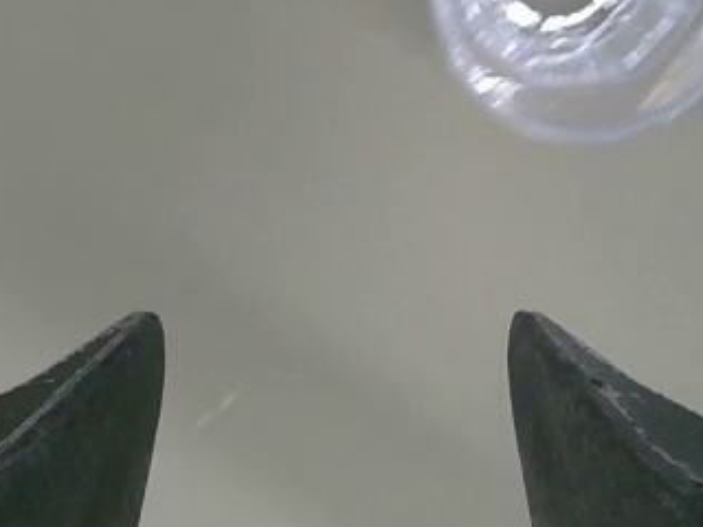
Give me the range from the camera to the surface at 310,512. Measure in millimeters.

Roughly 398 mm

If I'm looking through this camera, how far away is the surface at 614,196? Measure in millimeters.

Roughly 328 mm

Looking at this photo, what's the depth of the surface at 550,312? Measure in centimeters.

Roughly 35.0 cm

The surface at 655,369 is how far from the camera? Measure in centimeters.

Roughly 35.5 cm

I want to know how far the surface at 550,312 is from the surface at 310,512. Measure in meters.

Roughly 0.144 m

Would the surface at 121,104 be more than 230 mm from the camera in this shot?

Yes

